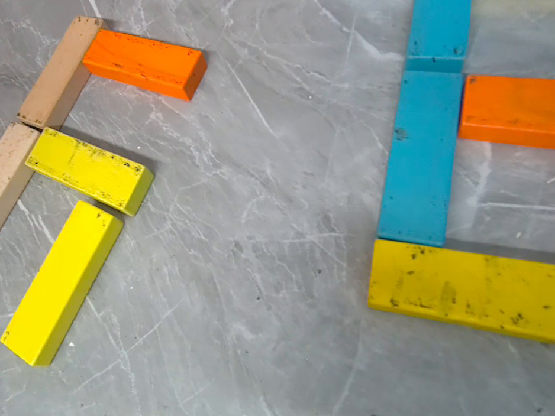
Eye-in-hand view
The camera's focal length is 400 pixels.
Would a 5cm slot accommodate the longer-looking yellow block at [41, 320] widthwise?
yep
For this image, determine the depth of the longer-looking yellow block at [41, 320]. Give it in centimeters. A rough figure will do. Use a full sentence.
The distance from the camera to the longer-looking yellow block at [41, 320] is 23cm.
